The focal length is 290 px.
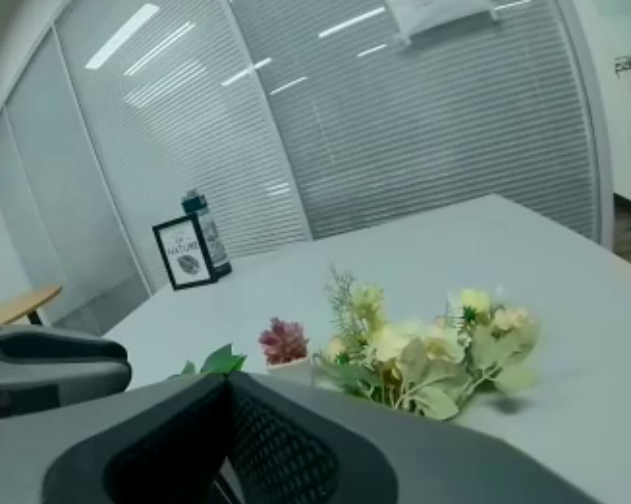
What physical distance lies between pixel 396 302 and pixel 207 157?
3.360ft

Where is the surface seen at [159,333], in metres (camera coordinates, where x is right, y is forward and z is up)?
(-0.322, 0.549, -0.180)

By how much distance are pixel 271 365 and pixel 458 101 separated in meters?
0.972

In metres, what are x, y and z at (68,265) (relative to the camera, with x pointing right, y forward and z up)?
(-2.006, 1.844, -0.149)

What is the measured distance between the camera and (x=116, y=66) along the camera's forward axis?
42.00 inches

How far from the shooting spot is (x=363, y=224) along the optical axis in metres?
1.115

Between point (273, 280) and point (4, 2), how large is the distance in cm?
304.3

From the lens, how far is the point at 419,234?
27.07 inches

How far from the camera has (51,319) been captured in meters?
2.405

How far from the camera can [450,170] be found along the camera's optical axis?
97.2cm

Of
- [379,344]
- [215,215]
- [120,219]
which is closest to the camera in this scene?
[379,344]

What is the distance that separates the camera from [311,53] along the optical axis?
2.978 feet

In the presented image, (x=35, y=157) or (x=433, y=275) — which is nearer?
(x=433, y=275)

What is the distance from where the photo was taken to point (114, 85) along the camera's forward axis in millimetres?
1113

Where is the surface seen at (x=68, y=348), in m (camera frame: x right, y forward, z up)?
(-0.172, 0.156, -0.075)

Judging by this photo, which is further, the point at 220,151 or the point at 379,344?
the point at 220,151

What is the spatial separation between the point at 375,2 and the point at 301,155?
1.931 ft

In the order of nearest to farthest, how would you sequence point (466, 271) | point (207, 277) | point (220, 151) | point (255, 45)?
point (466, 271), point (207, 277), point (255, 45), point (220, 151)

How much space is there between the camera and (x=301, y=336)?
0.322 meters

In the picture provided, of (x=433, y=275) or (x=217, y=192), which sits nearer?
(x=433, y=275)

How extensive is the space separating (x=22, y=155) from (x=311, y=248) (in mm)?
2595

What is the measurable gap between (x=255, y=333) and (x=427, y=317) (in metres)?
0.265

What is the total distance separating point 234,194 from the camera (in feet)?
3.901
